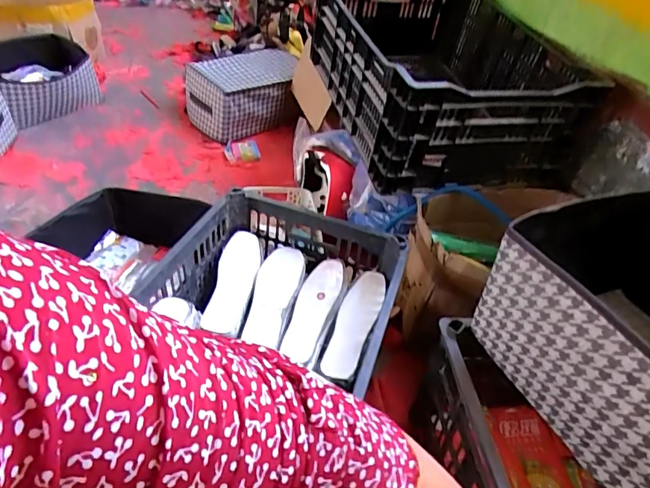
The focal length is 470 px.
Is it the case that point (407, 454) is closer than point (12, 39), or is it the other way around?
point (407, 454)

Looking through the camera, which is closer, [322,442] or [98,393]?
[98,393]

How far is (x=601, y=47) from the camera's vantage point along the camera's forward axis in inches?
36.51

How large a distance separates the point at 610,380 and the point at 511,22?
87.6 cm

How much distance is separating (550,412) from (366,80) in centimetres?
65.3

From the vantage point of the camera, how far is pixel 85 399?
0.159 meters

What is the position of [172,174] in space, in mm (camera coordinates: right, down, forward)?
(-484, -218, 1447)

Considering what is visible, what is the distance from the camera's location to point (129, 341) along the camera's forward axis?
18.0 centimetres

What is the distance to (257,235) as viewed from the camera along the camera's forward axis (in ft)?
2.945

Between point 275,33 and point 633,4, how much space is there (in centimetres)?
127.2

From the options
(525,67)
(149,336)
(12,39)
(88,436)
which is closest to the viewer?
(88,436)

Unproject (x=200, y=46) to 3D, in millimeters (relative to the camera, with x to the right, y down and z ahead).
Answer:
(-656, -1038, 2396)

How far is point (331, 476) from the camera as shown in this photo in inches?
9.84

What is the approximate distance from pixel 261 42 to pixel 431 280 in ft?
4.978

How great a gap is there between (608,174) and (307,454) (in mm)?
917

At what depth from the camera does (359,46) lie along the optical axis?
0.974m

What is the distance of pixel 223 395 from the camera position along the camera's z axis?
0.712 feet

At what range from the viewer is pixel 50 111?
5.566 feet

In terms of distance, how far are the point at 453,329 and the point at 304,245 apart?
0.330m

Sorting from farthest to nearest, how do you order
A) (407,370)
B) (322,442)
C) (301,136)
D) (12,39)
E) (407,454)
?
(12,39) > (301,136) > (407,370) > (407,454) > (322,442)

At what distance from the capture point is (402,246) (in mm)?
771

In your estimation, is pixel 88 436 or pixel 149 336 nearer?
pixel 88 436

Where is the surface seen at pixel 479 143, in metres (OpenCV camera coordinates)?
(0.281, -0.184, 0.866)
